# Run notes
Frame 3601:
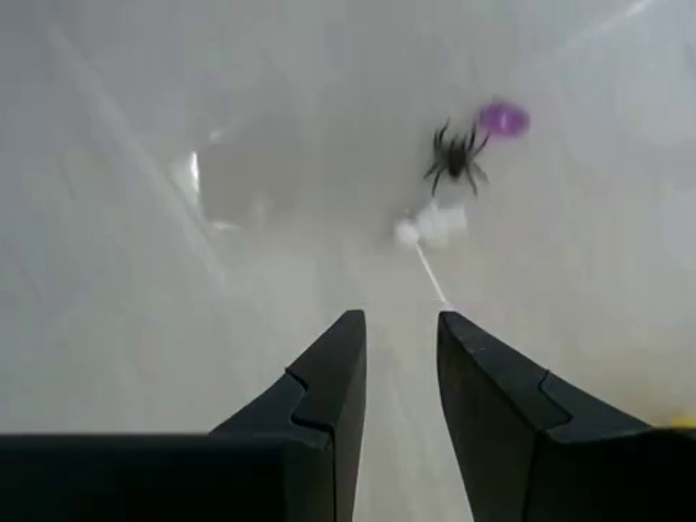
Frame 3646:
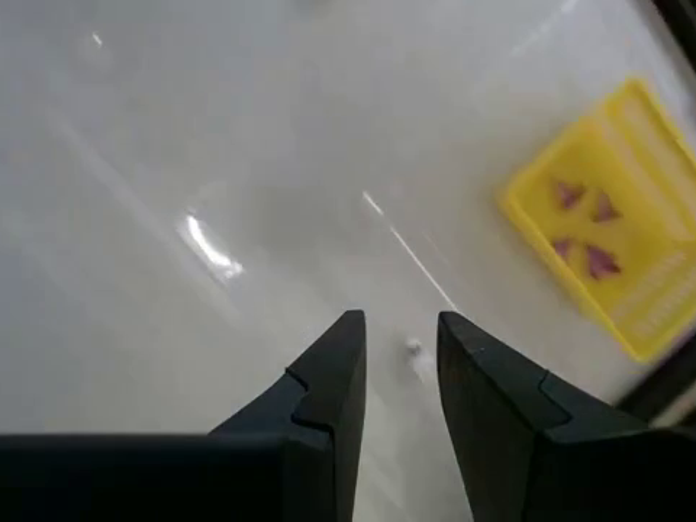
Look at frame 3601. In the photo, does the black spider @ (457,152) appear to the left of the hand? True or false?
False.

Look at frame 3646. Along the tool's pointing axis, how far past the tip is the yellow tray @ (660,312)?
19.5 centimetres.

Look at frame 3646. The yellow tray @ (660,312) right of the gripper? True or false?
True.

